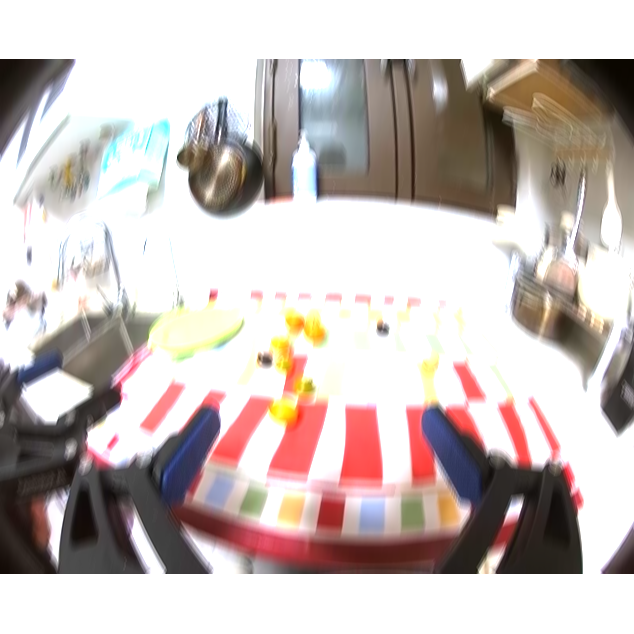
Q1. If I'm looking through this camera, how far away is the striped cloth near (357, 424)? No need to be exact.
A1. 11 in

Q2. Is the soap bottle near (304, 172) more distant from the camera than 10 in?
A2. yes

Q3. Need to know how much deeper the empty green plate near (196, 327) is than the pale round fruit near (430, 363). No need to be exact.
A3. 6 in

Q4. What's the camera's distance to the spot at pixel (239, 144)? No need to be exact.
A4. 17 in

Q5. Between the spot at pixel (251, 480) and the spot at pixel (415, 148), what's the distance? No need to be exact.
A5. 30 in

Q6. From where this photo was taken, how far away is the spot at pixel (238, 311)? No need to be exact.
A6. 21 in

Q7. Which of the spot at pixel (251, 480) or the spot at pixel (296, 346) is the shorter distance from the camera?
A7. the spot at pixel (251, 480)

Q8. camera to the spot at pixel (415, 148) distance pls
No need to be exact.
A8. 19 in

